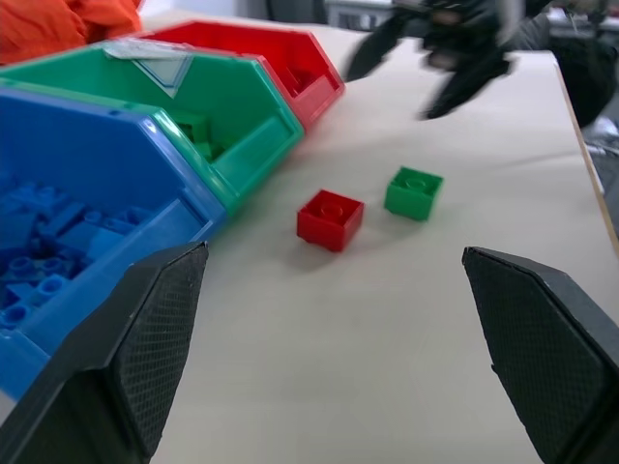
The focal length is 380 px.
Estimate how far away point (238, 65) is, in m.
0.258
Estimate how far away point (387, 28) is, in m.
0.295
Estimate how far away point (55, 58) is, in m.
0.253
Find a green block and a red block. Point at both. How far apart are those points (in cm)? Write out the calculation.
Green block: pixel (413, 188), depth ≈ 24.5 cm
Red block: pixel (330, 219), depth ≈ 21.8 cm
Gap in the image plane ≈ 5.9 cm
Depth gap = 24.5 - 21.8 = 2.7 cm
Straight-line distance = √(gap in the image plane² + depth gap²) = √(5.9² + 2.7²) = 6.5 cm
